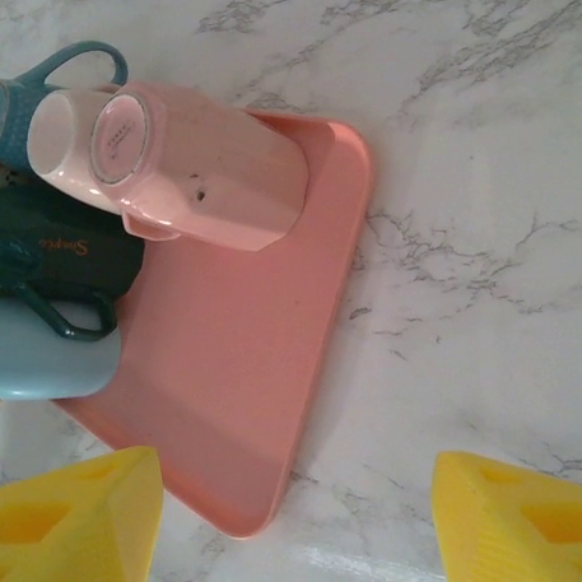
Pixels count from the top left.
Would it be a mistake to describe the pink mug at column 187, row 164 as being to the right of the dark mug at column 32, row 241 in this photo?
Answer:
no
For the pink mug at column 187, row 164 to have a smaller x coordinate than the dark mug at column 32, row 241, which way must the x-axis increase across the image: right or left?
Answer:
left
